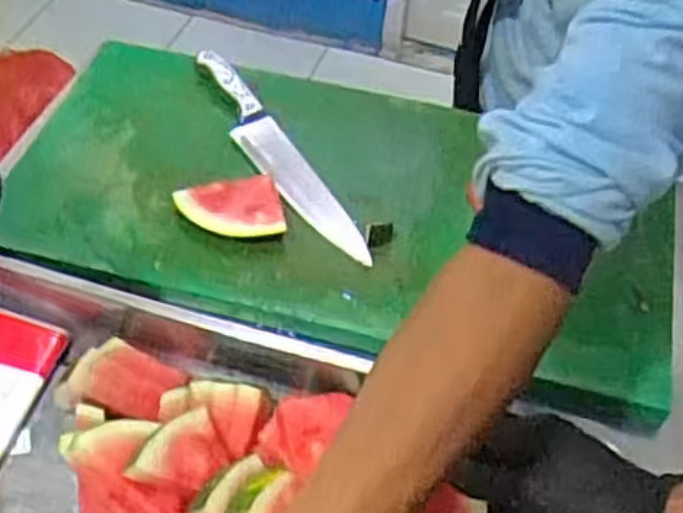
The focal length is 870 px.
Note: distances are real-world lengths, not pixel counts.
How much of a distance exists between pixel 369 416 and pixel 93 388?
27.0 centimetres

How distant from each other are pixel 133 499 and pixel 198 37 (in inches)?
91.98

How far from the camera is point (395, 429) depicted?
439mm

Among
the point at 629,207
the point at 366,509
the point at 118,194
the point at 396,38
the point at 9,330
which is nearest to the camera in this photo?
the point at 366,509

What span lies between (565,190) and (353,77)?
232.0 centimetres

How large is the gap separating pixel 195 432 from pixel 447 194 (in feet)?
1.117

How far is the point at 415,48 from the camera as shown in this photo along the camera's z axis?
2.660 metres

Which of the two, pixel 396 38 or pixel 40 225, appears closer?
pixel 40 225

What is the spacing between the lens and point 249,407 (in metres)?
0.620

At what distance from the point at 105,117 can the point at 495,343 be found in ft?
1.784

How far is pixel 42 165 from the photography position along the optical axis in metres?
0.805

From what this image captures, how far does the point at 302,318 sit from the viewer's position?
0.728 metres

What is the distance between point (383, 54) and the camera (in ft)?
8.661

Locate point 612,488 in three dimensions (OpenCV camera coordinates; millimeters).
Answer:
(157, 135, 512)

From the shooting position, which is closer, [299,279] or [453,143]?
[299,279]

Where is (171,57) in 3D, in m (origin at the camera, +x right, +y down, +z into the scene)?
(-0.175, -0.204, 0.891)

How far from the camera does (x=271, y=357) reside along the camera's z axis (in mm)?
675

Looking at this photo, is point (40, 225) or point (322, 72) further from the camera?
point (322, 72)

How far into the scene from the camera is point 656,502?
1.643ft

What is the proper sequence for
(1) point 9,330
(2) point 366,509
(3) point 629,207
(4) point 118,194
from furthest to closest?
1. (4) point 118,194
2. (1) point 9,330
3. (3) point 629,207
4. (2) point 366,509

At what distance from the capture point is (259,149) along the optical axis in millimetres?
834

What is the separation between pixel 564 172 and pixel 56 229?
0.478 m

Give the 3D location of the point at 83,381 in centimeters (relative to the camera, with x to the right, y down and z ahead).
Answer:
(-18.8, 9.1, 63.0)
